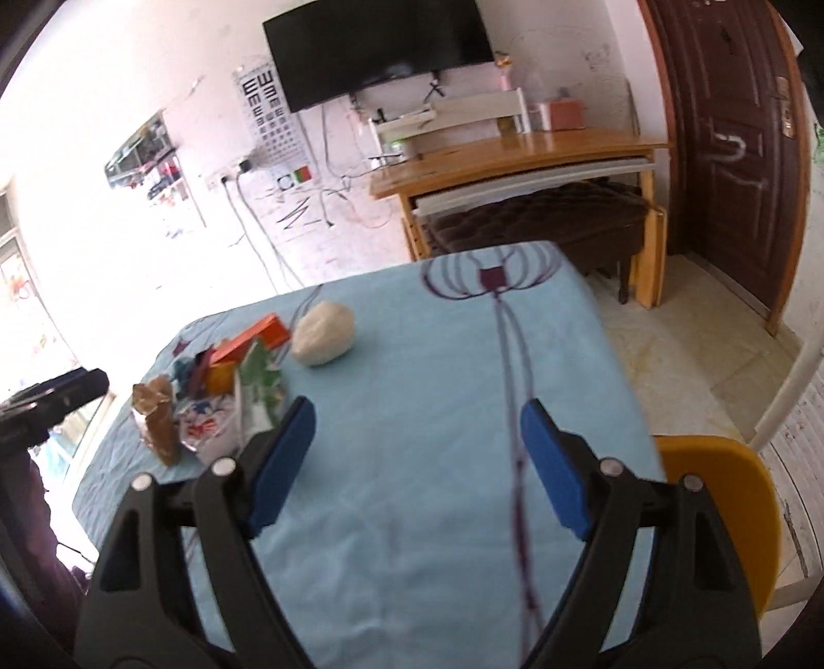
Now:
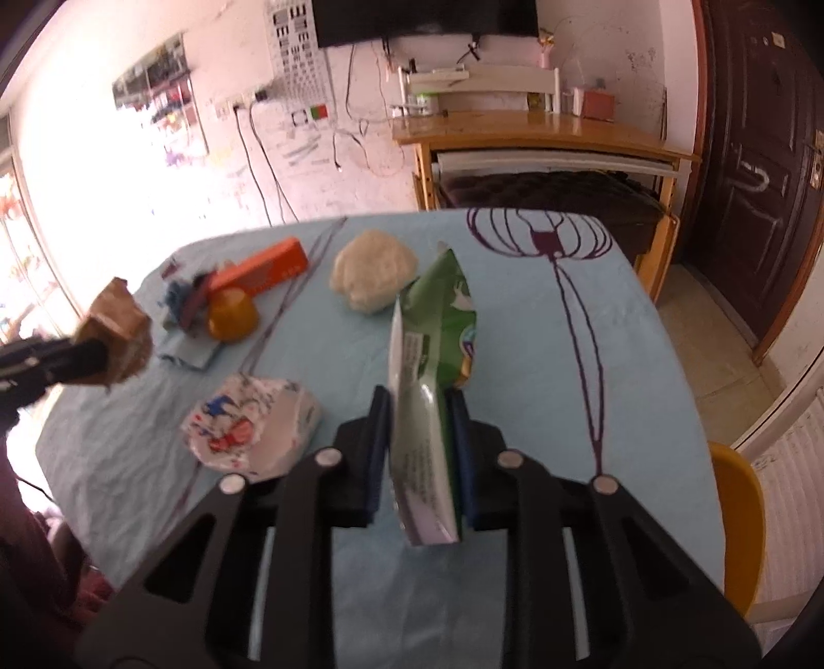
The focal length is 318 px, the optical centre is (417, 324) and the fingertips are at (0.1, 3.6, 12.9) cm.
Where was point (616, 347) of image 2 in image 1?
[550, 370]
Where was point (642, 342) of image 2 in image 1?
[579, 359]
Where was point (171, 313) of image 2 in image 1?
[180, 386]
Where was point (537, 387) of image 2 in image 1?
[467, 419]
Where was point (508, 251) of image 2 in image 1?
[455, 295]
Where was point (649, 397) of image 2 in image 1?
[581, 413]
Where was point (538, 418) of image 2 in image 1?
[466, 446]
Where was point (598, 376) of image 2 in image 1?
[528, 401]
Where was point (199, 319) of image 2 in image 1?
[203, 390]
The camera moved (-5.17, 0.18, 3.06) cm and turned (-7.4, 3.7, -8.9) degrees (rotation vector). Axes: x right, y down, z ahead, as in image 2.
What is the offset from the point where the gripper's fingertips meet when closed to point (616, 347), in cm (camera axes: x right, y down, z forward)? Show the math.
In image 1: (550, 370)
Lens distortion: too large to triangulate
Estimated depth ≈ 16.3 cm
Right of the camera ≈ 11.9 cm
Down from the camera ≈ 1.4 cm
From the fingertips = (right, down, depth) - fingertips = (11.9, 1.4, 16.3) - (0.1, 3.6, 12.9) = (11.8, -2.2, 3.4) cm
Would the fingertips close on that exact spot? no
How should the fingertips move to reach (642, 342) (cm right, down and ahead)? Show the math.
In image 1: (579, 359)
Lens distortion: too large to triangulate
Estimated depth ≈ 16.1 cm
Right of the camera ≈ 14.0 cm
Down from the camera ≈ 1.1 cm
From the fingertips = (right, down, depth) - fingertips = (14.0, 1.1, 16.1) - (0.1, 3.6, 12.9) = (13.9, -2.5, 3.2) cm
Would the fingertips close on that exact spot? no
